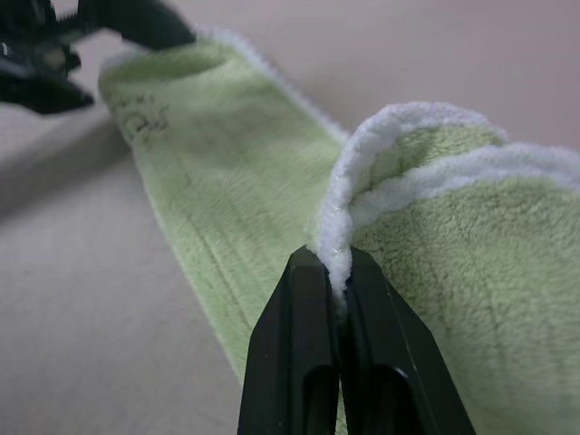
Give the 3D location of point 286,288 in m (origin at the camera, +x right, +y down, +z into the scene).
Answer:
(0.000, 0.014, 0.072)

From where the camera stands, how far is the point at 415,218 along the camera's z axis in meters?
0.096

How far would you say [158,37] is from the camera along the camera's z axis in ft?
0.641

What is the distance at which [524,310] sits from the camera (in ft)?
0.273

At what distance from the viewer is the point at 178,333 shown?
0.549 ft

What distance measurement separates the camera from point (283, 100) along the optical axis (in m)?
0.223

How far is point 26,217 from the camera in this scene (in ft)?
0.743

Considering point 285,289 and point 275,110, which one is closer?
point 285,289

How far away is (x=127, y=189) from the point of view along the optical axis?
221 millimetres

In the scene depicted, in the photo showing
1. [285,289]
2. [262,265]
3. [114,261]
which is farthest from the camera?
[114,261]

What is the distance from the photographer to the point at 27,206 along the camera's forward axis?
0.231m

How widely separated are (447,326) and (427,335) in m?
0.026

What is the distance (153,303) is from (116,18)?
15.3 cm

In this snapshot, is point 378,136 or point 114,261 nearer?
point 378,136

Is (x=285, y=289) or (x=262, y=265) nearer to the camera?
(x=285, y=289)

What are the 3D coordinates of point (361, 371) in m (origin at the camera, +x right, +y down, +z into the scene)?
(0.013, 0.026, 0.062)

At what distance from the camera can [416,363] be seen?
60 millimetres

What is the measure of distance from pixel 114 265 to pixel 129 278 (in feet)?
0.044

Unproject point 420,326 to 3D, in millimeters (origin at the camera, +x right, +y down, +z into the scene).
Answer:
(25, 20, 65)

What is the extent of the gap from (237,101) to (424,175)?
0.528ft

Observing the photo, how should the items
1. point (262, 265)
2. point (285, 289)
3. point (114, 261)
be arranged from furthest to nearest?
point (114, 261) > point (262, 265) > point (285, 289)

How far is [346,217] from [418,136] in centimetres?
3.3

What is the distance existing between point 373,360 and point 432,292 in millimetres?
37
